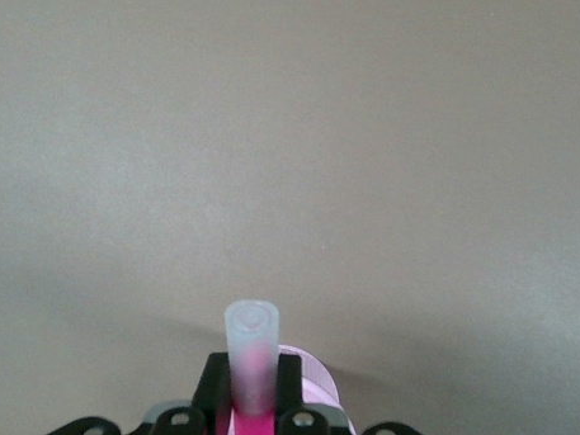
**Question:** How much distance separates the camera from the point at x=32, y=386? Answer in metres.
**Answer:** 0.335 m

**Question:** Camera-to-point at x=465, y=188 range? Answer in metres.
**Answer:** 0.334 m

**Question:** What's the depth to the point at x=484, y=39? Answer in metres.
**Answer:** 0.342 m

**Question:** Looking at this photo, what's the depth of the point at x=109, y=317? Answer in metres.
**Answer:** 0.337 m

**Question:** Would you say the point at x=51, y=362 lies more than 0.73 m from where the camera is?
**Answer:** no

